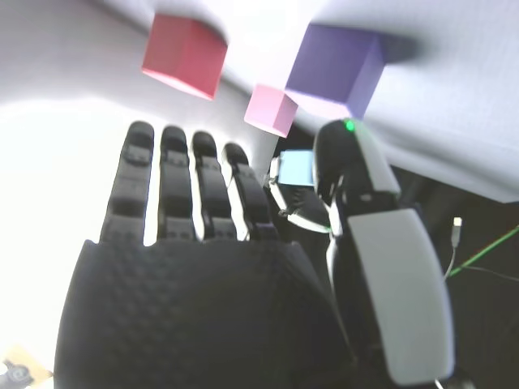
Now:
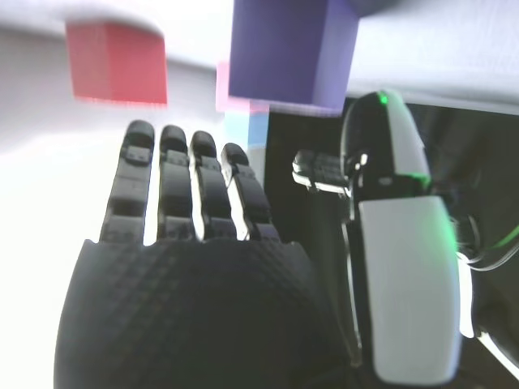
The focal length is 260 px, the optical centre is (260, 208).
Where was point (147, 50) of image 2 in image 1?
[214, 51]
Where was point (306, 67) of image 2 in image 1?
[345, 81]
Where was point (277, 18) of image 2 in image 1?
[333, 45]
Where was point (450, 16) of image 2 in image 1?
[449, 76]
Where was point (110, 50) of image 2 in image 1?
[187, 41]
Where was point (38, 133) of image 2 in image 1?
[84, 95]
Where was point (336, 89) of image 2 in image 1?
[362, 104]
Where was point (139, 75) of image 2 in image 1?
[201, 67]
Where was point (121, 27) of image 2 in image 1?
[201, 26]
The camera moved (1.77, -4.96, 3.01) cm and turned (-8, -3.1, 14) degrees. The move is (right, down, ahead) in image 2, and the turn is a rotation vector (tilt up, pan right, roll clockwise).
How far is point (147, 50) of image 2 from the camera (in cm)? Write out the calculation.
Same point in image 1: (214, 51)
Lens distortion: too large to triangulate
Depth by eye ≈ 21.2 cm
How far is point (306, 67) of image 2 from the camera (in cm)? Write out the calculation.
Same point in image 1: (345, 81)
Lens distortion: small
Without the rotation = (345, 81) rotated by (8, 3.1, -14) degrees = (327, 9)
Parallax in y = 9 - 67 = -58 px
Pixels from centre = 9 - 208 = -199 px
Depth = (focal length × move down - pixels from centre × move ahead) / parallax = (260 × (-4.96) - (-199) × 3.01) / (-58) = (-1289.6 - (-598.99)) / (-58) = -690.61 / (-58) = 11.9 cm
